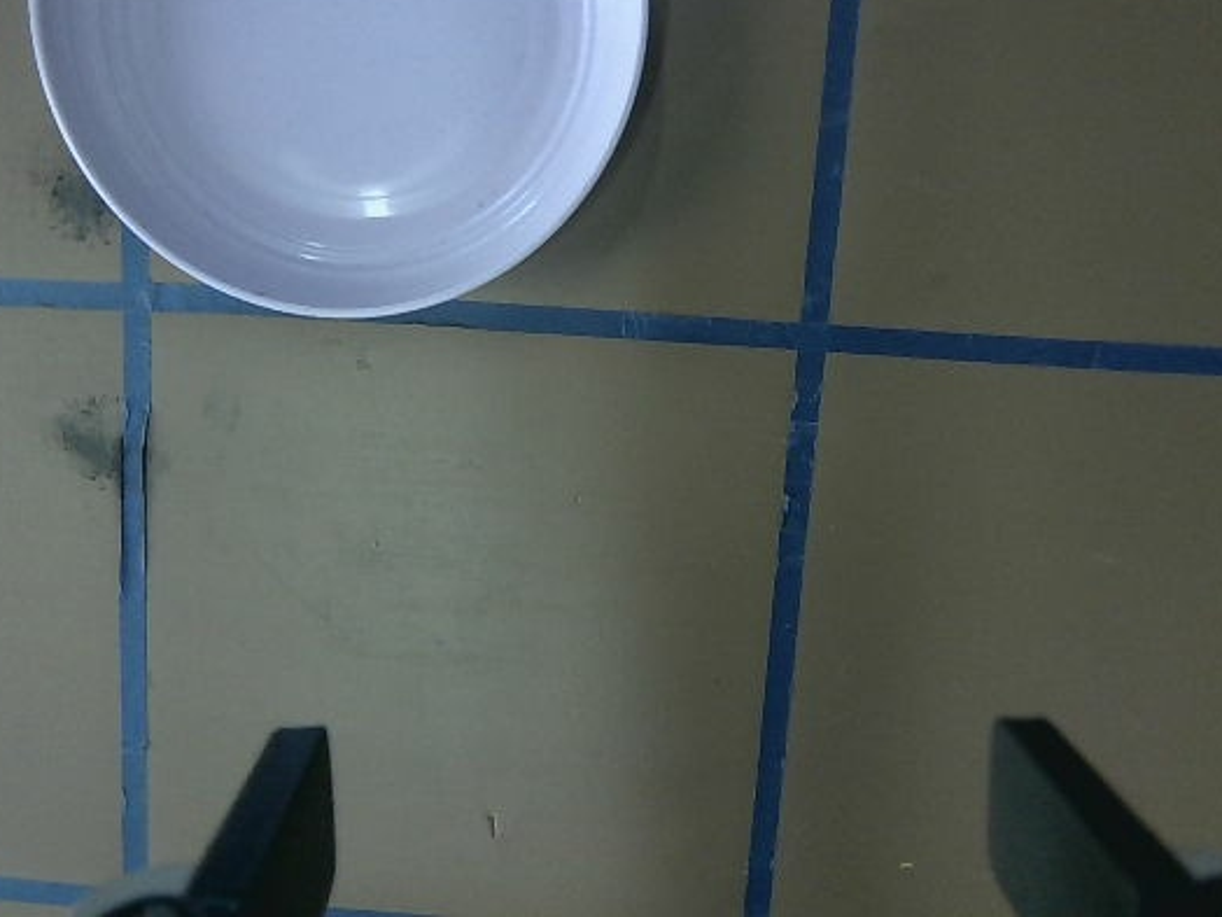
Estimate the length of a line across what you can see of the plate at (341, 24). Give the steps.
Physical size ~ 19.6 cm
Opposite edges: (38, 57), (642, 57)
Size in pixels = 642 - 38 = 604 px
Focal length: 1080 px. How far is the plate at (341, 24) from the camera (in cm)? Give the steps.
Depth = focal length * physical size / size in pixels = 1080 * 19.6 / 604 = 35.0 cm
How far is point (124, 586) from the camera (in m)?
0.404
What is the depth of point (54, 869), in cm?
42.3
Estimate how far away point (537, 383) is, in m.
0.385
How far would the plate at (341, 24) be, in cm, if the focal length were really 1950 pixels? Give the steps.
Depth = focal length * physical size / size in pixels = 1950 * 19.6 / 604 = 63.3 cm
